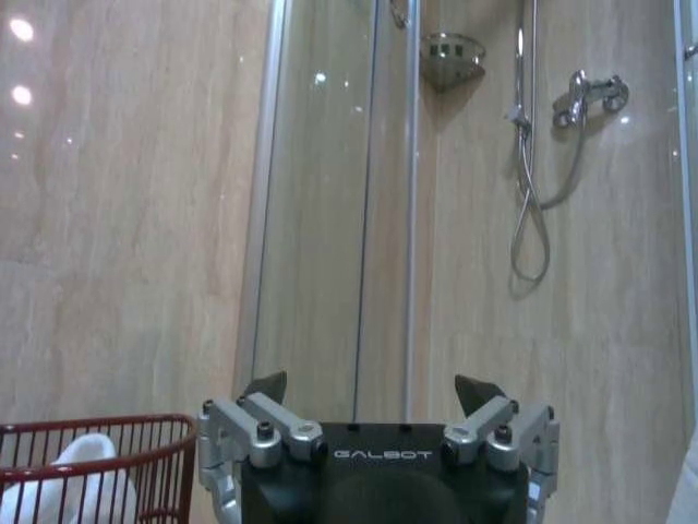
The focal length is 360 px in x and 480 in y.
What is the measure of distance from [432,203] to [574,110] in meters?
0.566

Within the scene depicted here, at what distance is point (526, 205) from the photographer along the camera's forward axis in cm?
125.7

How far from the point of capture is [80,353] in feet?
2.119

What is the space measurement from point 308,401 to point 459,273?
86.7cm

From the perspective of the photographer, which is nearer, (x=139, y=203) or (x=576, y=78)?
(x=139, y=203)

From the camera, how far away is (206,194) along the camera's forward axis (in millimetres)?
834

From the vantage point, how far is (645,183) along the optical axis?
1.041m

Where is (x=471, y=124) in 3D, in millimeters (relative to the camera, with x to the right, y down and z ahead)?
(477, -434, 1441)

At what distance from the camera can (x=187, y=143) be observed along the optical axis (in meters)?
0.811

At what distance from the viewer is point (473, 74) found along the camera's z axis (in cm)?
145.6

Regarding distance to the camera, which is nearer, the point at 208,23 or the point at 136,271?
the point at 136,271

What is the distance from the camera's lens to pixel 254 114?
3.067 ft

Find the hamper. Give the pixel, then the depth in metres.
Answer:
[98,471], 0.454 metres

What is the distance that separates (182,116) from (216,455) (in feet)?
2.593

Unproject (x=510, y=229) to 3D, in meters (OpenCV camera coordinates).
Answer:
(0.567, -0.102, 1.283)

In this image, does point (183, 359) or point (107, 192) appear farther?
point (183, 359)

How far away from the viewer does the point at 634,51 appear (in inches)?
42.77

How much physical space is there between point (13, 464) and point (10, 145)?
39.9cm
